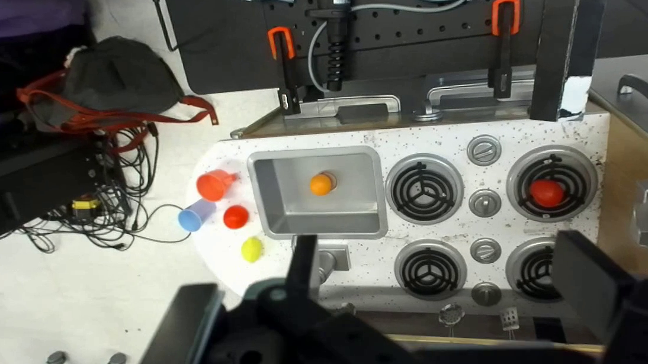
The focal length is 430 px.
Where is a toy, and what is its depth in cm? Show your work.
Position in the image: (547, 193)
Opposite edges: (530, 192), (564, 196)
Size in pixels = √((564 − 530)² + (196 − 192)²) = 34 px
Real size ≈ 5.2 cm
Distance from the camera = focal length × real size / size in pixels = 430 × 5.2 / 34 = 65.8 cm
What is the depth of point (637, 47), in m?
0.580
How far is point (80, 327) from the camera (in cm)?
218.9
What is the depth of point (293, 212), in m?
0.936
